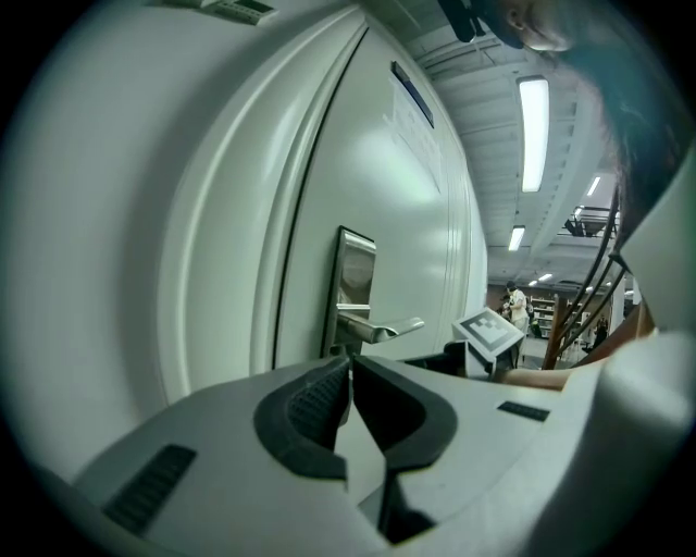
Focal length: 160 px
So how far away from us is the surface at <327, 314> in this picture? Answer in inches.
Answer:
I'd say 8.0in.
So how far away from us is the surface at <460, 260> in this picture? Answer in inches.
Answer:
Looks like 27.7in.
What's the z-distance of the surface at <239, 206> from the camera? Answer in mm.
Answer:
118mm, roughly.
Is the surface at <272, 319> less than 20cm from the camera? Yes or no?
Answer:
Yes.
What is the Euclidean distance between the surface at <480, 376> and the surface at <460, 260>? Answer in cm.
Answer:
74.7cm
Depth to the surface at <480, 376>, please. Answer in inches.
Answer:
Depth: 4.4in.
